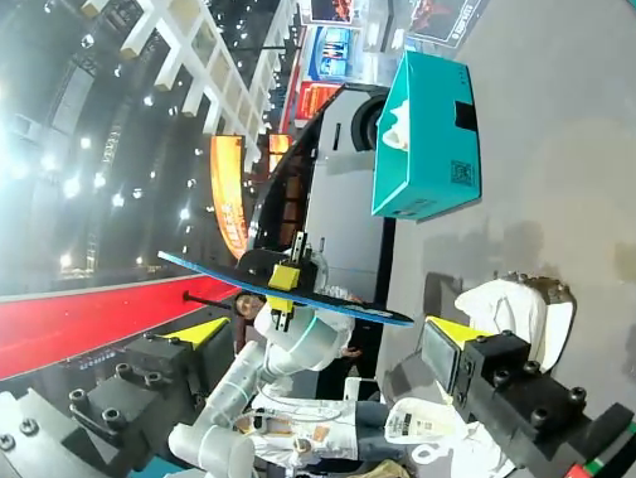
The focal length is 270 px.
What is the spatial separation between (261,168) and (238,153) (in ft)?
2.299

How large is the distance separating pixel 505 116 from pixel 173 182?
255.96 inches

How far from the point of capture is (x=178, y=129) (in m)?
5.313

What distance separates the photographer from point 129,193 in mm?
4473

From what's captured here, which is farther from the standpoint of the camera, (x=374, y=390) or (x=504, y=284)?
(x=374, y=390)

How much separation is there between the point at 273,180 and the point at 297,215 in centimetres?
45.5

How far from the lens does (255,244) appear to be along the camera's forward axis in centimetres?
279.0

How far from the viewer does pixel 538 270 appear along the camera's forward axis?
23.8cm

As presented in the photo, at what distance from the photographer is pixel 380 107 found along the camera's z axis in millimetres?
2767

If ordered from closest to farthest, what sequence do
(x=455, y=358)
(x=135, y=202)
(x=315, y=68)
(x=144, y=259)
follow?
(x=455, y=358)
(x=135, y=202)
(x=144, y=259)
(x=315, y=68)

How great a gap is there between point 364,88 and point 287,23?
6.110m

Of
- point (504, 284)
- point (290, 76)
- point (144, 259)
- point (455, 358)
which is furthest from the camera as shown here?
point (290, 76)

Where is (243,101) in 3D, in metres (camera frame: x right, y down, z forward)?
(-2.168, -3.903, 6.739)

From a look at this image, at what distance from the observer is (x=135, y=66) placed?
11.808 ft

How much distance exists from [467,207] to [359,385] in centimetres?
212.1

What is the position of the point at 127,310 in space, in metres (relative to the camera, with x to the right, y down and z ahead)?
(-4.071, 1.576, 4.516)

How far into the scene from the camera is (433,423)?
8.79 inches

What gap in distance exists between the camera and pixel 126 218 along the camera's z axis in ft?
14.811

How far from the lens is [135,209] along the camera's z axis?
4700 mm

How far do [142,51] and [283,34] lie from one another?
4.472 metres

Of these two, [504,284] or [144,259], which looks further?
[144,259]

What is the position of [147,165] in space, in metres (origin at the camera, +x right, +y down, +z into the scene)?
(-3.694, -1.527, 4.782)

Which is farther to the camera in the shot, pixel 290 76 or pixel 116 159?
pixel 290 76
